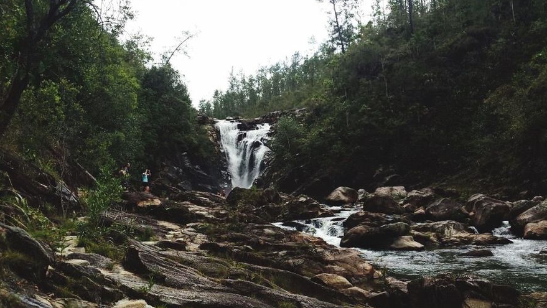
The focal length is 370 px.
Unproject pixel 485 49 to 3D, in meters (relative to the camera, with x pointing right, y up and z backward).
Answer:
(21.68, 10.69, -37.76)

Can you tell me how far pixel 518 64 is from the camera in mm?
33495

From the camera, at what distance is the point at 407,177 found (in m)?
32.9

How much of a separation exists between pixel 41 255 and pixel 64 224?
14.5 feet

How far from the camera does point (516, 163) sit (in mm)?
23618

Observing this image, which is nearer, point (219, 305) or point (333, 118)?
point (219, 305)

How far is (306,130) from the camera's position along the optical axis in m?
44.6

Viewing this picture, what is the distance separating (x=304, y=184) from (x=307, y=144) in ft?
14.6

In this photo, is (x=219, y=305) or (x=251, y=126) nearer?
(x=219, y=305)

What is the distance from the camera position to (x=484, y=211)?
17.8 meters

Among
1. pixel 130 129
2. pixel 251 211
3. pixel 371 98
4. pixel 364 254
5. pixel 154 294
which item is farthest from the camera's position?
pixel 371 98

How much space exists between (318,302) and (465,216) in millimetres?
15427

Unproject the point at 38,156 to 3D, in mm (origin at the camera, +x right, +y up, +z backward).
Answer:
(-8136, -84, -12877)

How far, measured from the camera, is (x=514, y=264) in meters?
12.1

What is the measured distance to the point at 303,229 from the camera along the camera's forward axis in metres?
20.1

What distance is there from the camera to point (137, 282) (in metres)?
5.92

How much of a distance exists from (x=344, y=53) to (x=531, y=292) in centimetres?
4410

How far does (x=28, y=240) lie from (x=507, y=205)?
19.8 meters

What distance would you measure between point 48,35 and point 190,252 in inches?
401

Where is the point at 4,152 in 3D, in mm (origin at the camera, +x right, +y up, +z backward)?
(-7400, 36, -10224)

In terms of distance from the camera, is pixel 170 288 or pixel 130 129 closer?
pixel 170 288

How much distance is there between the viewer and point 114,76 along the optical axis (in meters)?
26.9

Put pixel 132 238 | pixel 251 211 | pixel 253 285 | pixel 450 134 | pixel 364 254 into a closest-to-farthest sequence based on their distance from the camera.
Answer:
1. pixel 253 285
2. pixel 132 238
3. pixel 364 254
4. pixel 251 211
5. pixel 450 134
